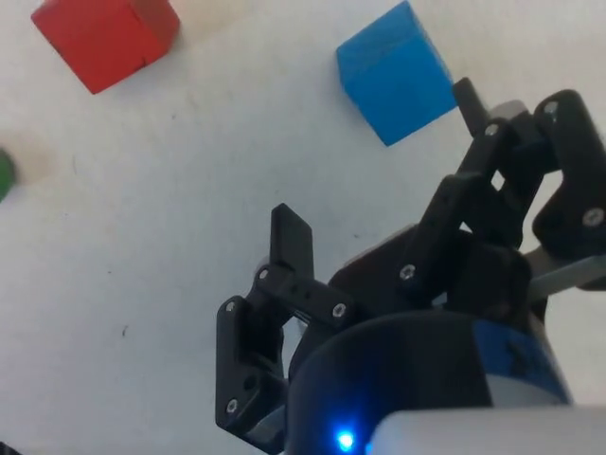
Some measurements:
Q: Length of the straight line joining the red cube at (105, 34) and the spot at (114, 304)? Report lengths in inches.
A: 10.2 inches
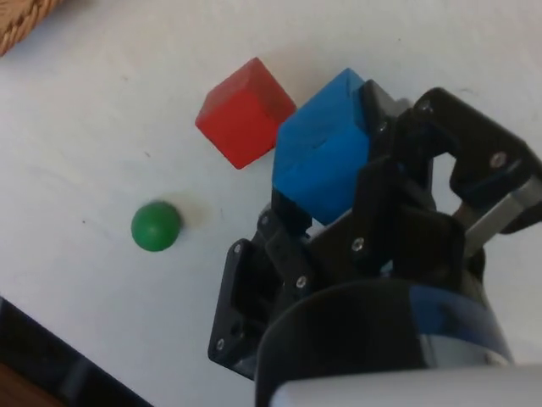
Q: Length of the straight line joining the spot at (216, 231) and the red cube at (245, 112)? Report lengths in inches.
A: 6.6 inches
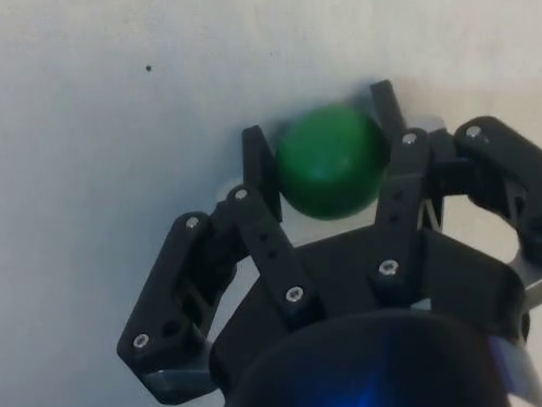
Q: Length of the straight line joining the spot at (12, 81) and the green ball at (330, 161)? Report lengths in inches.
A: 5.0 inches
